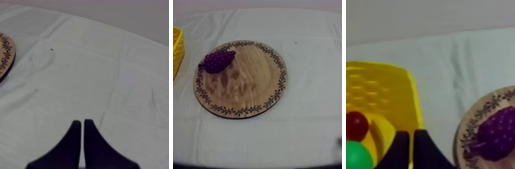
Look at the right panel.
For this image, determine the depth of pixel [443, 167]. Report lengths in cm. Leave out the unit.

8.5

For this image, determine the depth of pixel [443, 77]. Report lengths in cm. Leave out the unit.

57.2

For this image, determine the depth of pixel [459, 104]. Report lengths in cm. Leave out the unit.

50.7

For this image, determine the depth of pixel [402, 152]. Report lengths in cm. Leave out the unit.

9.5

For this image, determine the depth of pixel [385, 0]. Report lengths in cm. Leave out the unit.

63.0

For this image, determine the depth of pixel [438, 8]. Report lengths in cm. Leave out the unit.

66.7

